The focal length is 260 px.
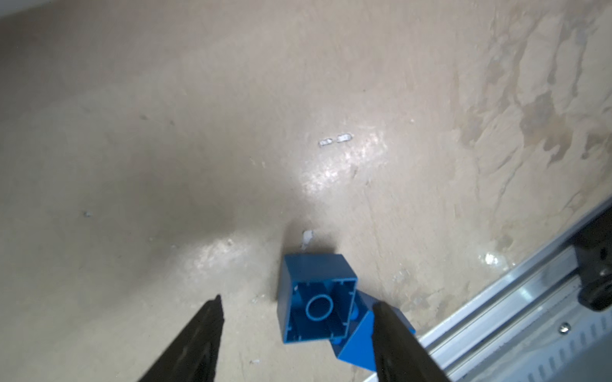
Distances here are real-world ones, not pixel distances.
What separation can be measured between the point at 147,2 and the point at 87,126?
50mm

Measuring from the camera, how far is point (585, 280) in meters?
0.21

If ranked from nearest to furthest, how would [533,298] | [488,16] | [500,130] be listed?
[488,16] < [500,130] < [533,298]

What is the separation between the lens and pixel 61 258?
0.352 ft

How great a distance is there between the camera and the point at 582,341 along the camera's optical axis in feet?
0.77

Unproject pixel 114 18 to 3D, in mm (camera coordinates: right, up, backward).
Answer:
(-69, 58, -86)

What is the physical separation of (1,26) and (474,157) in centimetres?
21.3

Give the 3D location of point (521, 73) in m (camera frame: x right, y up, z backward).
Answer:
(0.117, 0.060, -0.140)

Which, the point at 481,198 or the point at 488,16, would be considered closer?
the point at 488,16

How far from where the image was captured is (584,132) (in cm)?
16.7

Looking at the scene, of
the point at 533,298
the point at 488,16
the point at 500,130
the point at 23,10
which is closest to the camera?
the point at 23,10

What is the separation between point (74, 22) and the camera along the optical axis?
0.08 m

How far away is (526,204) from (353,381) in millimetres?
155

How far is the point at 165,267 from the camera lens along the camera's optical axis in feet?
0.40

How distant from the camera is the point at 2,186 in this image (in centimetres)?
9.4

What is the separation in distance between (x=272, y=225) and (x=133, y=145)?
0.07 metres

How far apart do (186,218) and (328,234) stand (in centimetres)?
7.0

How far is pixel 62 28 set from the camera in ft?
0.27

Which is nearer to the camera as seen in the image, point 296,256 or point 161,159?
point 161,159

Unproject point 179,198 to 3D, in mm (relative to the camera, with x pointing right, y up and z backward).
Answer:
(-56, -3, -113)

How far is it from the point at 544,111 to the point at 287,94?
15.3cm

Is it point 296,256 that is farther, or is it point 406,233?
point 406,233

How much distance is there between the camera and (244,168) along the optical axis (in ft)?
0.38
